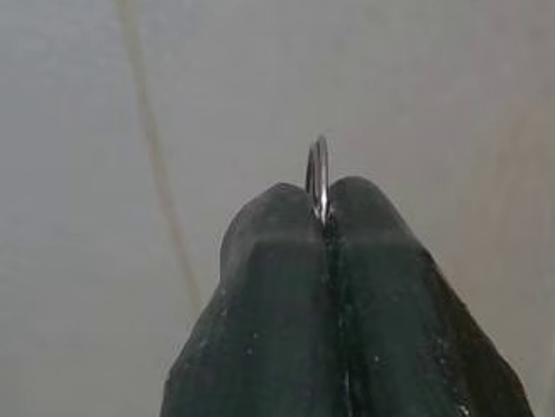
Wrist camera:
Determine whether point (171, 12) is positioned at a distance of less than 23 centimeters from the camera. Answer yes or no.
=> no
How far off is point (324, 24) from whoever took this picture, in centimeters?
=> around 39.2 centimeters
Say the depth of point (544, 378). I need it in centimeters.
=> around 56.5 centimeters
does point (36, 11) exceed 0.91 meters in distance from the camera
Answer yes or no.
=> no
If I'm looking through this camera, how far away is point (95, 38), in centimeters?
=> around 39.7 centimeters
